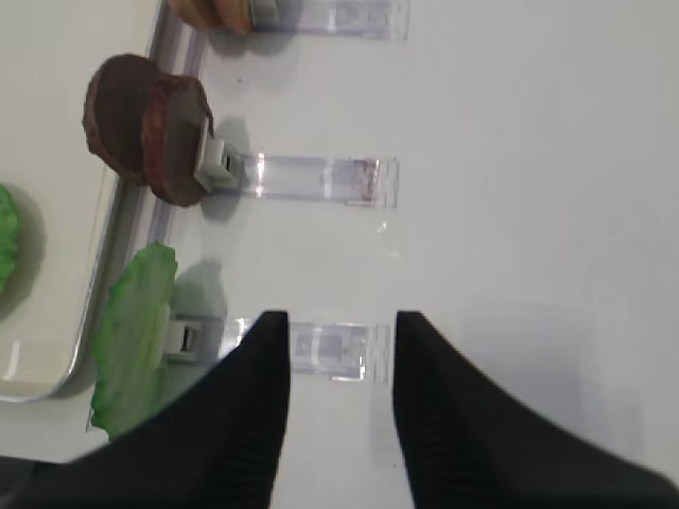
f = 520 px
How much distance separates the camera from pixel (23, 361)? Tell me briefly. Answer: Pixel (23, 361) sits 36.1 cm from the camera.
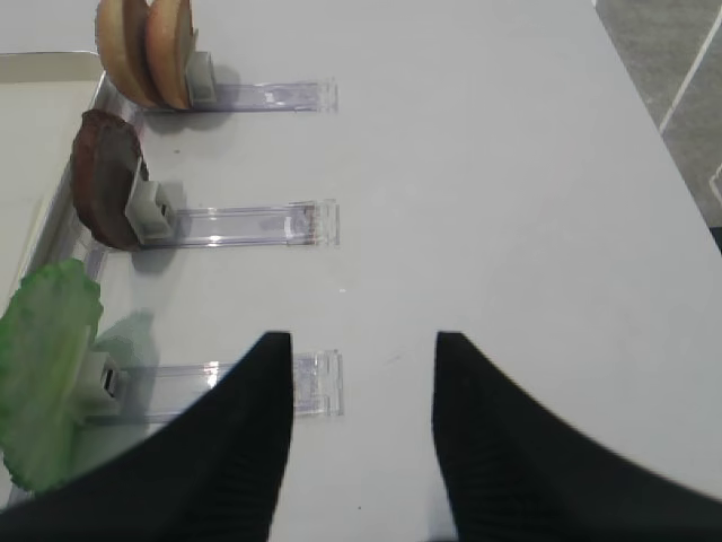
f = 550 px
How much distance separates the camera from pixel (28, 19)? Tell me briefly. Answer: Pixel (28, 19) sits 56.3 cm from the camera.
